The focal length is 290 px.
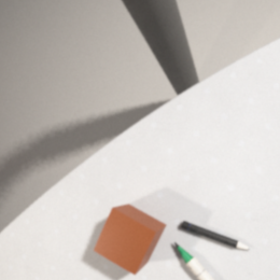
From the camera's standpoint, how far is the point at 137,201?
36.6 centimetres

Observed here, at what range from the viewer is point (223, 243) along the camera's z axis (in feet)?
1.073

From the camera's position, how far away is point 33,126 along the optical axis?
57.72 inches

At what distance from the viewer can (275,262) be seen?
0.305m

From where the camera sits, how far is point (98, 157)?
1.281 ft

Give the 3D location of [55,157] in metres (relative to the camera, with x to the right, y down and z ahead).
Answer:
(-0.415, 0.073, 1.400)

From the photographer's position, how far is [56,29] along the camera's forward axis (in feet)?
4.997

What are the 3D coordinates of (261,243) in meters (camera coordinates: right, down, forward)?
(0.144, 0.123, 0.314)

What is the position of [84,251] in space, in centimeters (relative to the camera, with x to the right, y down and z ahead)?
(-8.1, 14.8, 37.9)

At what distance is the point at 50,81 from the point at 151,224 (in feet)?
4.325

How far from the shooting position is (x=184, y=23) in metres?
1.311

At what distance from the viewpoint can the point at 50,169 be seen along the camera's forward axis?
1401mm

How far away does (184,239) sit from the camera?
342mm
